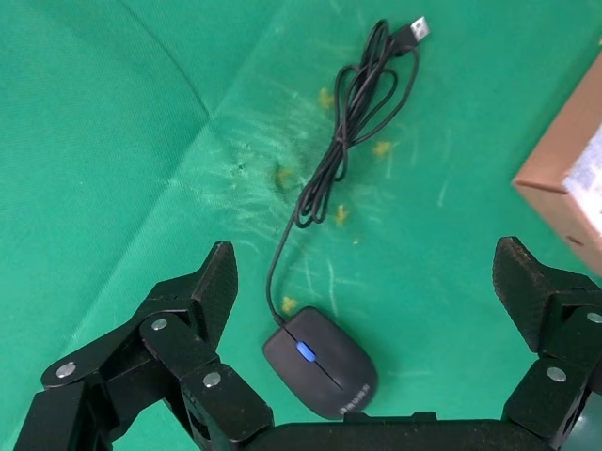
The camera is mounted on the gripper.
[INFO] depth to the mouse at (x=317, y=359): 30.9 centimeters.
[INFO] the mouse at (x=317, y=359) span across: 5.9 centimeters.
